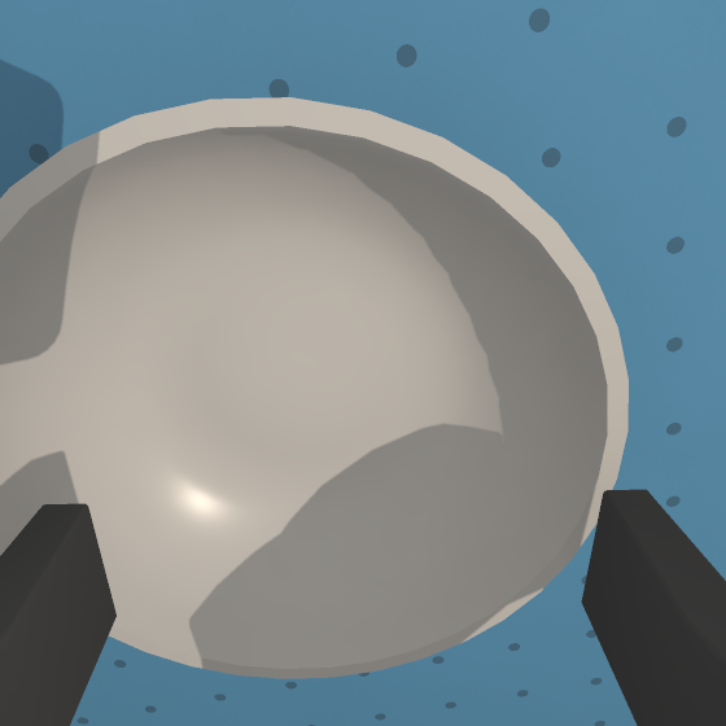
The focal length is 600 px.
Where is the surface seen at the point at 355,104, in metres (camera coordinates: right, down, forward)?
(-0.001, -0.042, 0.097)

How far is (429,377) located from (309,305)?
2.7 cm

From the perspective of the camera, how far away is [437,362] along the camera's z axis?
0.115m

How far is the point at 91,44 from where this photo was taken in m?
0.092

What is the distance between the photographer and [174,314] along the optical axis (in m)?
0.109

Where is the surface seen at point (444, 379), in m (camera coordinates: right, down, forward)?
(0.016, 0.003, 0.116)

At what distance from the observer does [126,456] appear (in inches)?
4.57

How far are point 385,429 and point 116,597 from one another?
0.059 meters

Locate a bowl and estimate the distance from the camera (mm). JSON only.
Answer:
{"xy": [302, 383], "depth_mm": 116}

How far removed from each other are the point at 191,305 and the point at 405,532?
0.062m

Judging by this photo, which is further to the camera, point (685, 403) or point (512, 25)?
point (685, 403)

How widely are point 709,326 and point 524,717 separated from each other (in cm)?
12.7

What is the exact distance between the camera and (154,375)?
0.376 feet

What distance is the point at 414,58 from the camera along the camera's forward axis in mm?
94

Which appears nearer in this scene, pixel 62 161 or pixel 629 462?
pixel 62 161

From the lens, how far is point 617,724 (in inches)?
7.03

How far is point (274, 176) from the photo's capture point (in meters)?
0.090

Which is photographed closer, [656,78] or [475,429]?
[656,78]
